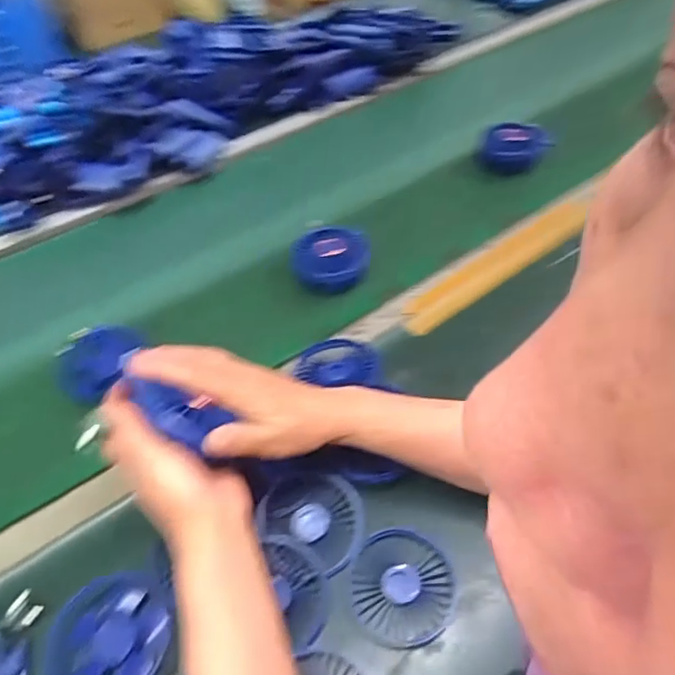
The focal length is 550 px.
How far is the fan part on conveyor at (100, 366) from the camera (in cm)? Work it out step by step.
Opposite edges: (127, 328), (69, 397)
Physical size ≈ 10.1 cm
Size in pixels = √((127 − 69)² + (397 − 328)²) = 90 px
Distance from the camera = focal length × physical size / size in pixels = 550 × 10.1 / 90 = 61.7 cm
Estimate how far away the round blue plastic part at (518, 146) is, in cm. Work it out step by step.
Opposite edges: (476, 149), (549, 149)
Physical size ≈ 10.9 cm
Size in pixels = 549 − 476 = 73 px
Distance from the camera = focal length × physical size / size in pixels = 550 × 10.9 / 73 = 82.1 cm
